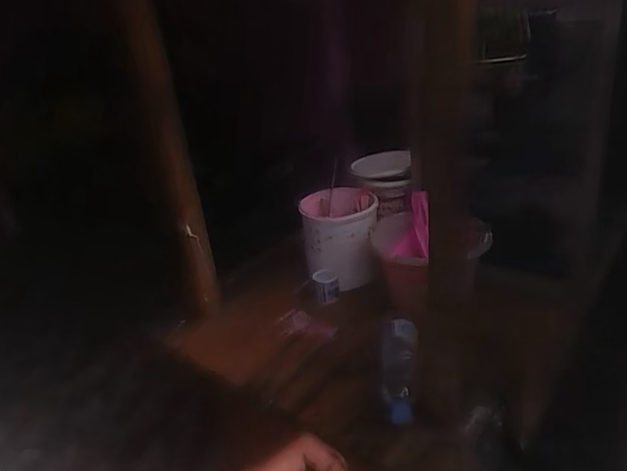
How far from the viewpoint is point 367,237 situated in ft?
3.515

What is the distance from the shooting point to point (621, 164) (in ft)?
3.628

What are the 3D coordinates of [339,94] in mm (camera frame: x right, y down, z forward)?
(76, -406, 1444)

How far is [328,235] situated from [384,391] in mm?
394

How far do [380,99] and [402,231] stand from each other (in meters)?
0.448

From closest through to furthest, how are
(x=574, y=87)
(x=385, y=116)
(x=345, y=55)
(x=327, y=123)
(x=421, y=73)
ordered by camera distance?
(x=574, y=87) < (x=421, y=73) < (x=345, y=55) < (x=385, y=116) < (x=327, y=123)

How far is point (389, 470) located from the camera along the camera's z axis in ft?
2.360

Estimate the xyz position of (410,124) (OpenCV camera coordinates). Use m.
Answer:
(0.260, -0.295, 1.326)

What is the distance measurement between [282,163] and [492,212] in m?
0.790

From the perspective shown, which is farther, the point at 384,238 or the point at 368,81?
the point at 368,81

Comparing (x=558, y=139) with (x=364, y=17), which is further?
(x=558, y=139)

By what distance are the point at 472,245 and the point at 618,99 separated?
430mm

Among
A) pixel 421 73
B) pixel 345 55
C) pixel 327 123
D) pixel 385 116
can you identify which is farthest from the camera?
pixel 327 123

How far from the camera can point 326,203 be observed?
4.088ft

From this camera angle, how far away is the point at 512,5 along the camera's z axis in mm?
880

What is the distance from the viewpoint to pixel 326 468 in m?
0.288

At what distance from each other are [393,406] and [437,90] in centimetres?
71.5

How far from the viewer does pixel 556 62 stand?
3.123ft

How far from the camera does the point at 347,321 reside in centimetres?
104.7

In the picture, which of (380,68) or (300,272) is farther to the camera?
(300,272)

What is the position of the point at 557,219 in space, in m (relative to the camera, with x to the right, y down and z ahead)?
(0.637, -0.043, 1.276)

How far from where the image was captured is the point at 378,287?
3.575ft

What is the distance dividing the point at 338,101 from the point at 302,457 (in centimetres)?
130.3
